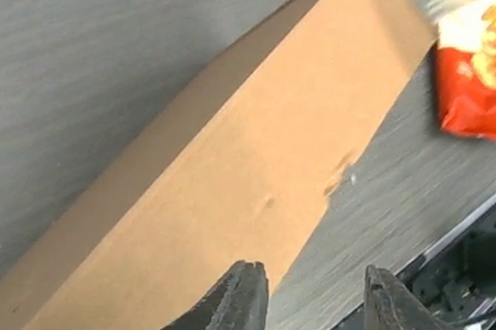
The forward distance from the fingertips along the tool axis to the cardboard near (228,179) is 7.1 cm.
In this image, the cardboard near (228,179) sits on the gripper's left.
